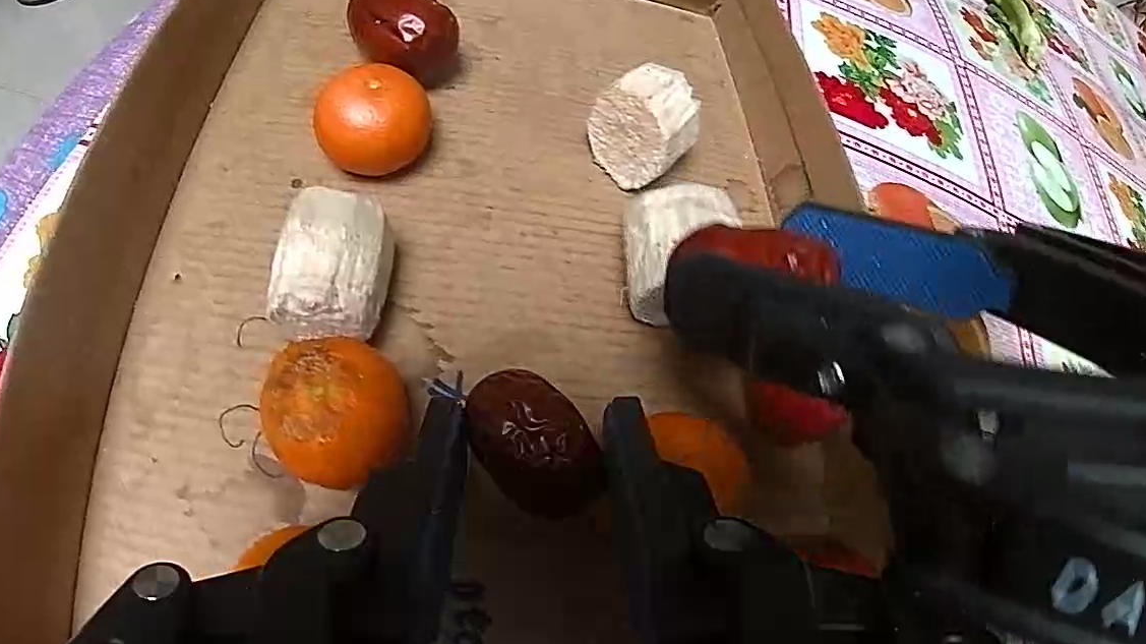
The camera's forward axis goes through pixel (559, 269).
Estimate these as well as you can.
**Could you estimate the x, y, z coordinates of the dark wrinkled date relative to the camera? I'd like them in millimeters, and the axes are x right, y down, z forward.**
(1, 37, 112)

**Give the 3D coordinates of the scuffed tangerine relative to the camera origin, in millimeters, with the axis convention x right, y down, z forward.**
(-39, 31, 115)

